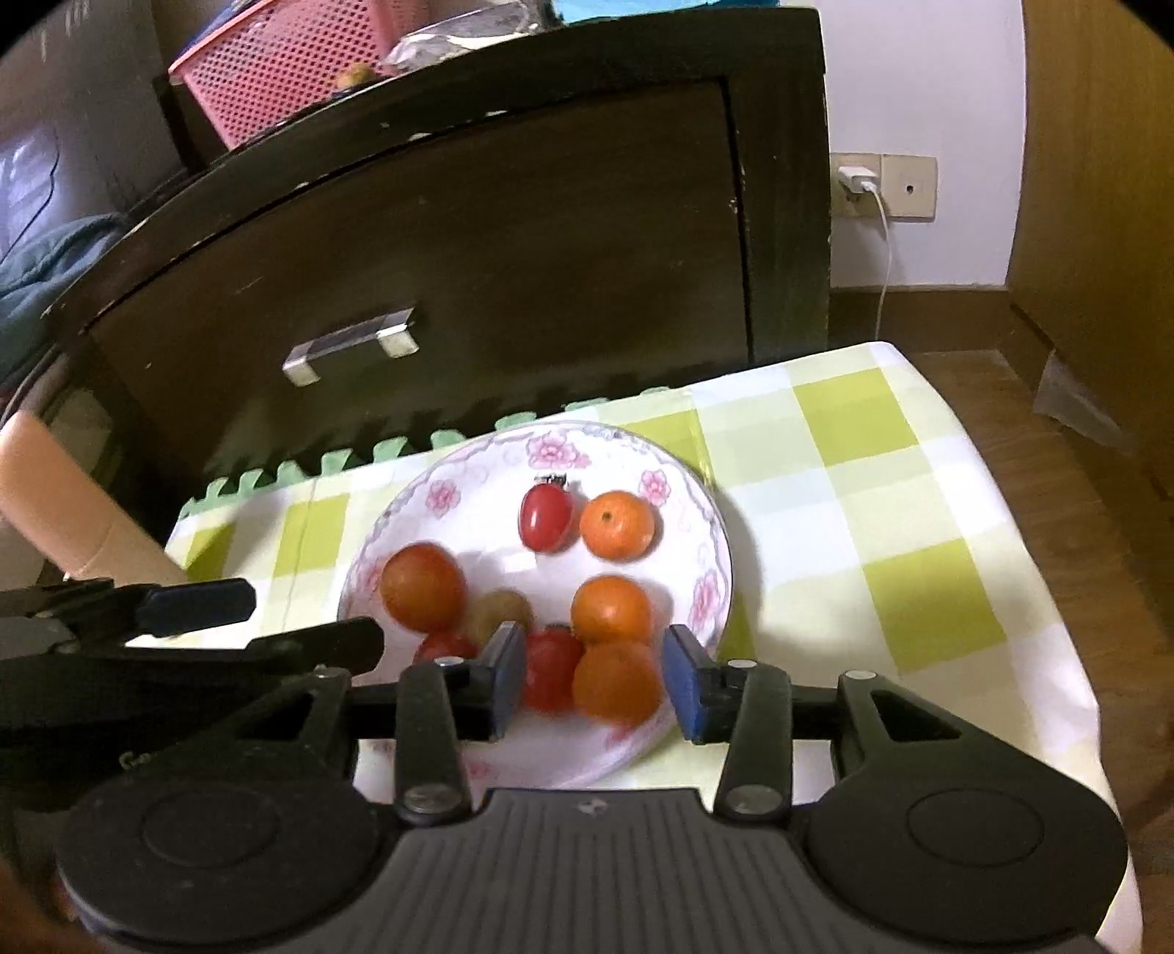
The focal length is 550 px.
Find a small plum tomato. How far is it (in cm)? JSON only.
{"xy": [547, 516], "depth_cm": 25.7}
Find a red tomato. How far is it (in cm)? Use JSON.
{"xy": [547, 668], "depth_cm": 20.4}
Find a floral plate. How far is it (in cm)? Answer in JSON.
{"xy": [690, 506], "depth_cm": 23.4}
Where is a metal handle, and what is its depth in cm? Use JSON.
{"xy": [350, 346], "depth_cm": 28.0}
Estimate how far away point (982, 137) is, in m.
0.445
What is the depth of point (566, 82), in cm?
18.6
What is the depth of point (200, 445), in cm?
36.1
